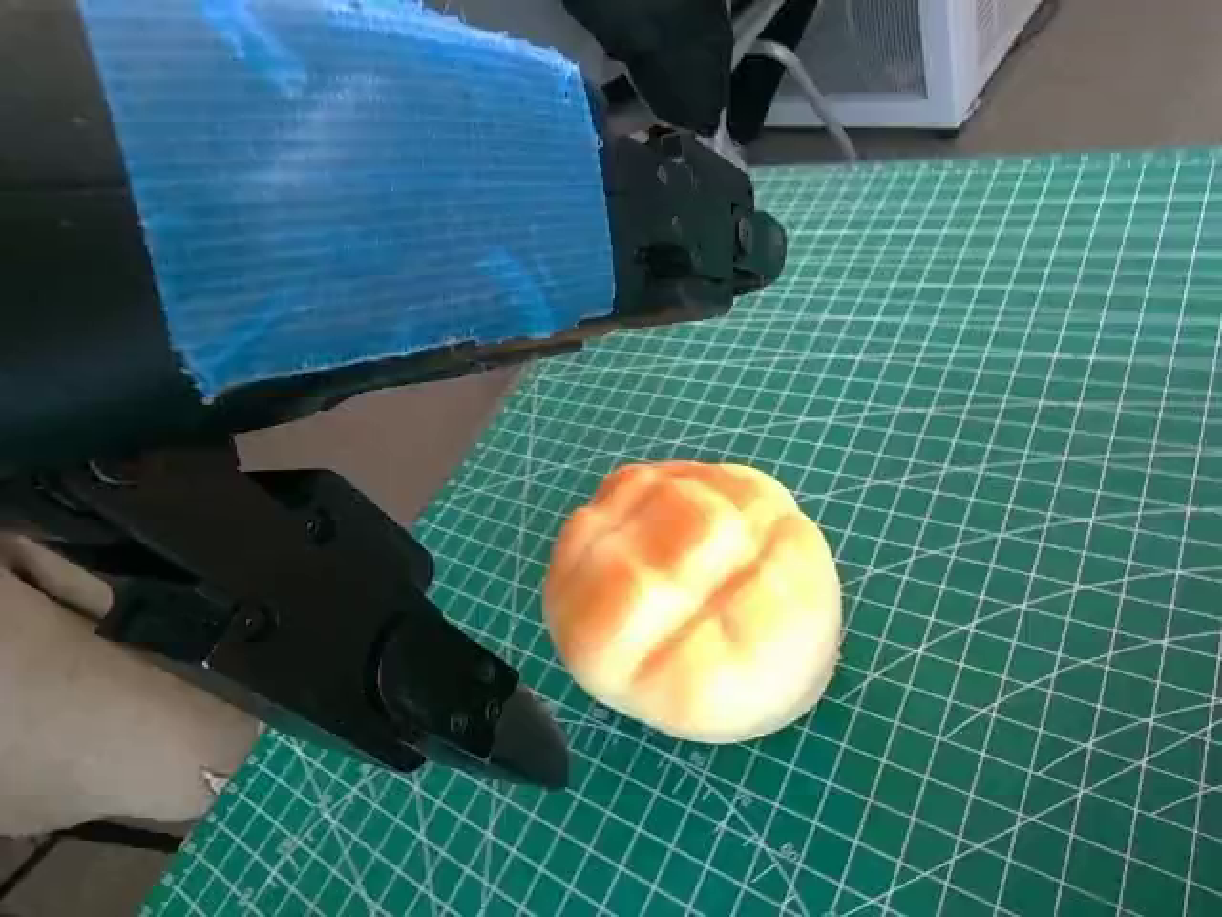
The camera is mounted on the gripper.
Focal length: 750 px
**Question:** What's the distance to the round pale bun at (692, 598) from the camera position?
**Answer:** 17.4cm

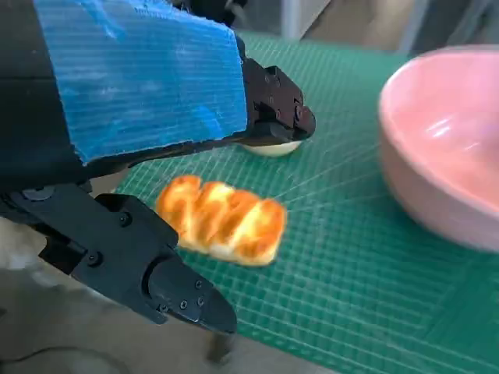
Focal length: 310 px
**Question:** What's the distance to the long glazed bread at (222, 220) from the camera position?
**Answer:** 24.3cm

